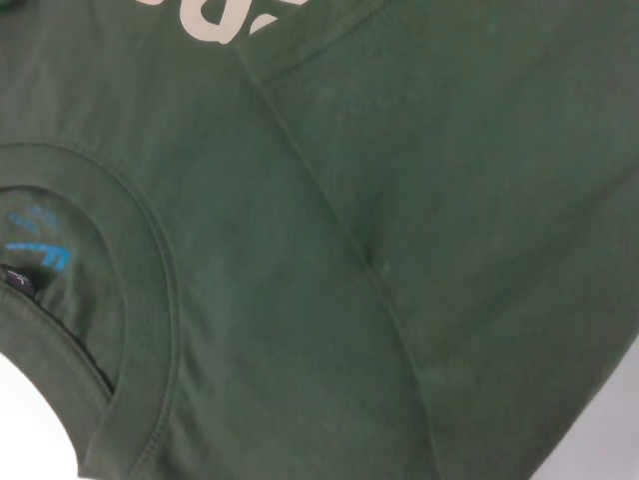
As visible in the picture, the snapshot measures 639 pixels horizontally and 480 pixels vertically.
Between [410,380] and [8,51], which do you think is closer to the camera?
[410,380]

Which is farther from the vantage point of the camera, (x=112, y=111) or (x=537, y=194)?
(x=112, y=111)

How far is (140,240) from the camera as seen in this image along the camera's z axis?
0.261 metres

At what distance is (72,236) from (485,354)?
0.604ft

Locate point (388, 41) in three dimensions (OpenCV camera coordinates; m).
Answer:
(0.025, -0.078, 0.237)

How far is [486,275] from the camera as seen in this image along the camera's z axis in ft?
0.719

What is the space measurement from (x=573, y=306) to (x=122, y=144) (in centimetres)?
19.6

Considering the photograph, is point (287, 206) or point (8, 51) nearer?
point (287, 206)

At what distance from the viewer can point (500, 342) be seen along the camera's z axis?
0.216 metres

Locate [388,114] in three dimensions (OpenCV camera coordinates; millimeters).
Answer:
(25, -49, 234)

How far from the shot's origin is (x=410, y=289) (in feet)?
0.741

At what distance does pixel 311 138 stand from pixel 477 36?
0.241 ft

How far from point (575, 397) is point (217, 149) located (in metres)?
0.166

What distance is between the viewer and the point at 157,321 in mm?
256

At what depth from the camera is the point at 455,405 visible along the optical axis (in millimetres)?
218

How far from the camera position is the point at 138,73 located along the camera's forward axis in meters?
0.269

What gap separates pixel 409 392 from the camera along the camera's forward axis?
0.730 ft

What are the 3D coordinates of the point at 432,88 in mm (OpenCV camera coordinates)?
(41, -58, 231)

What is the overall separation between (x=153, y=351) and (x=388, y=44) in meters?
0.157

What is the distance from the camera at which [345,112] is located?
0.785ft

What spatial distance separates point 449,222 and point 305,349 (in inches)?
2.90
